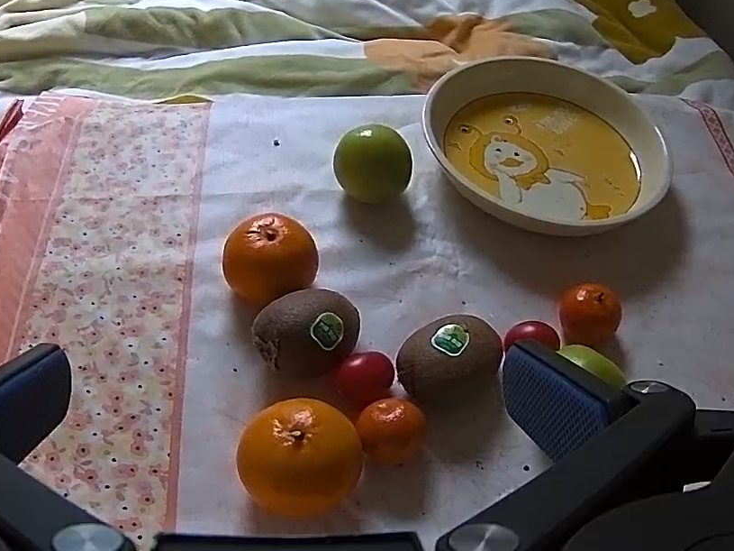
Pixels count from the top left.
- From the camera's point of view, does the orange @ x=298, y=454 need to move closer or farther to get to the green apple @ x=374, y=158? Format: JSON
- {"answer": "farther"}
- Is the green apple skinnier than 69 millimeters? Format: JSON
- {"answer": true}
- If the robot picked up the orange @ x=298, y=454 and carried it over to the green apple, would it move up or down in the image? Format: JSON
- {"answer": "up"}
